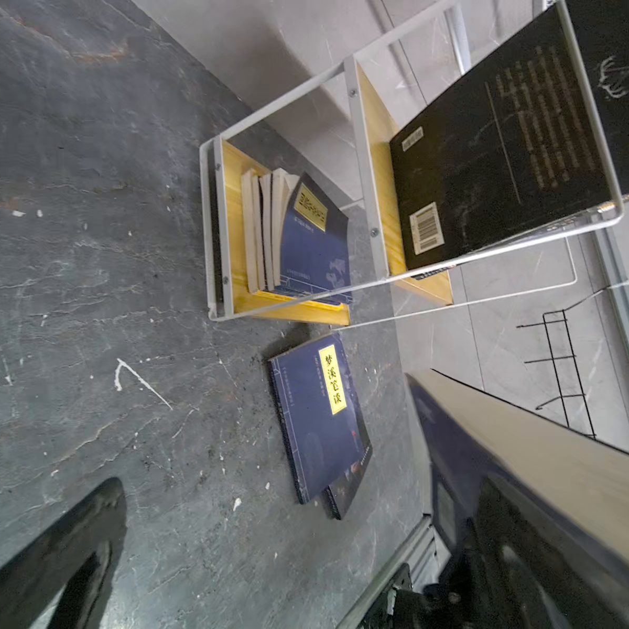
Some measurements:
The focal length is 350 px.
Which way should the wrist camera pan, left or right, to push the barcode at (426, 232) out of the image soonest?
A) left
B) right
A
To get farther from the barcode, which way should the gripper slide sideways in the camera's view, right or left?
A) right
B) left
B
